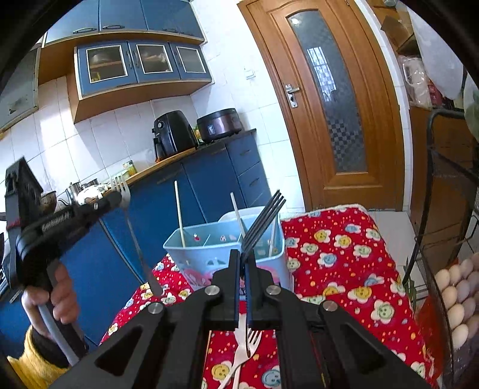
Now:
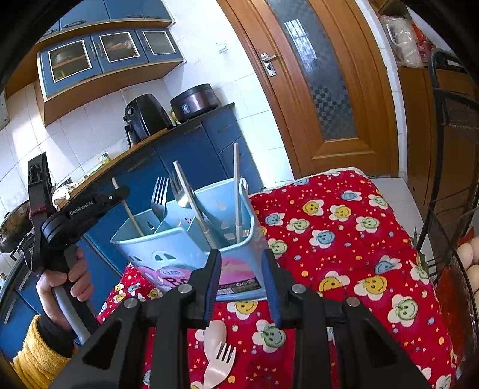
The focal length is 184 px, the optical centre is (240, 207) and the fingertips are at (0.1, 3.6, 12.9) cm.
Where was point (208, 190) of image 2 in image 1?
[245, 214]
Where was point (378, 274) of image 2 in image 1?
[366, 286]
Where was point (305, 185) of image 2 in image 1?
[317, 218]
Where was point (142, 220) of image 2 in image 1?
[190, 233]
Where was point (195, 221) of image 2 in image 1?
[240, 238]
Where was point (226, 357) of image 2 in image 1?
[253, 339]
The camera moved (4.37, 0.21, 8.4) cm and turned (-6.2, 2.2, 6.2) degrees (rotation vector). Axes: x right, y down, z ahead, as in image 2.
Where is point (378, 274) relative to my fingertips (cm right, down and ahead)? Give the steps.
In image 1: (366, 286)
Lens distortion: too large to triangulate
Depth ≈ 15.6 cm
Right of the camera ≈ 15.9 cm
Down from the camera ≈ 7.7 cm
From the fingertips = (right, down, depth) - fingertips = (15.9, 7.7, 15.6) - (0.1, 3.6, 12.9) = (15.8, 4.1, 2.7) cm
Would the fingertips close on that exact spot? no
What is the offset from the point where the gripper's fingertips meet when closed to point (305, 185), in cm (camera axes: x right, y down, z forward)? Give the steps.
In image 1: (317, 218)
Lens distortion: small
Corrected for the turn = (317, 218) rotated by (6.2, -2.2, -6.2) degrees = (309, 190)
Disparity in y = 190 - 185 = 5 px, too small to triangulate
Depth ≈ 35.0 cm
Right of the camera ≈ 13.0 cm
Down from the camera ≈ -4.4 cm
From the fingertips = (right, down, depth) - fingertips = (13.0, -4.4, 35.0) - (0.1, 3.6, 12.9) = (12.9, -8.0, 22.1) cm
Would the fingertips close on that exact spot? no
